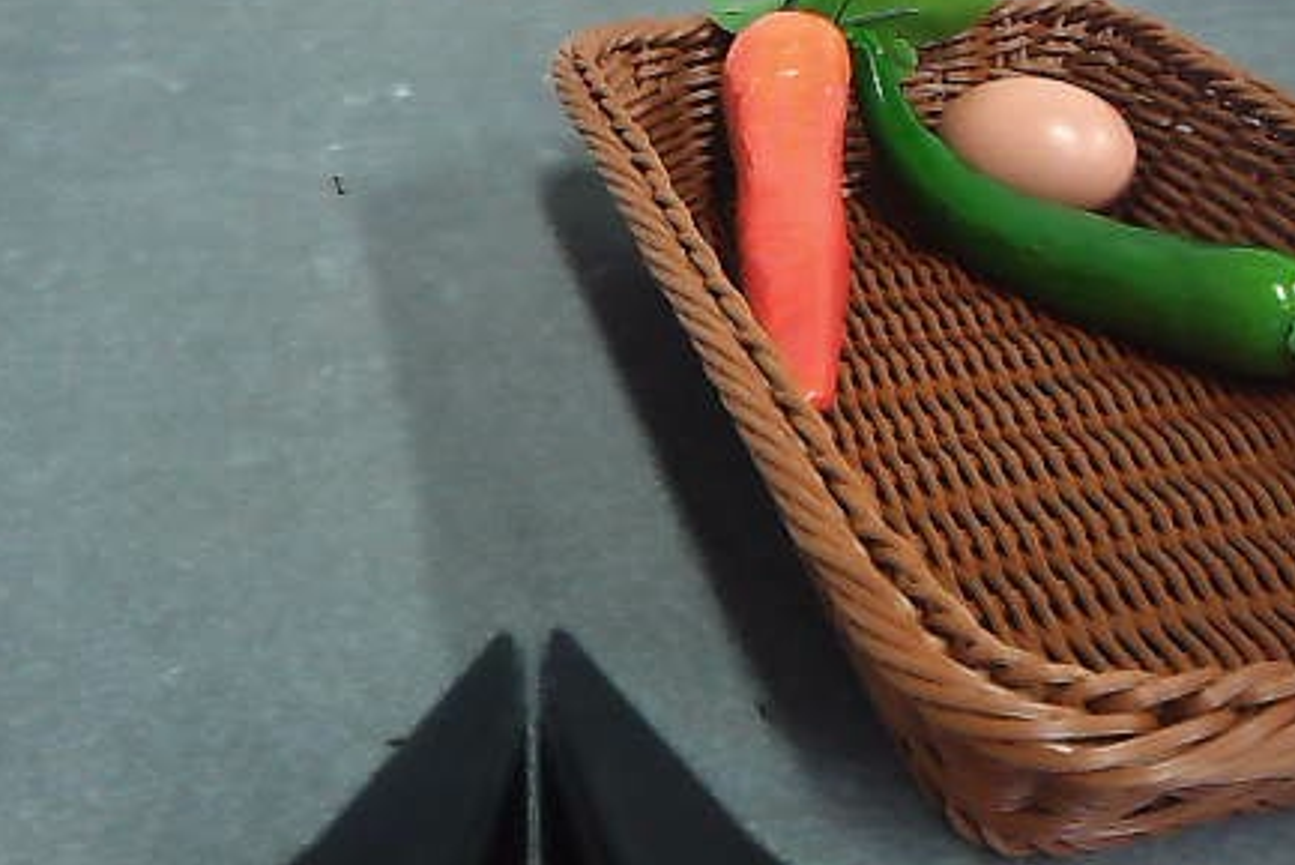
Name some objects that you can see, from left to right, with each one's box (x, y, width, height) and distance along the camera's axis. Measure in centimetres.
- orange carrot: [724, 9, 128, 401]; 38.5 cm
- brown egg: [939, 75, 197, 135]; 40.2 cm

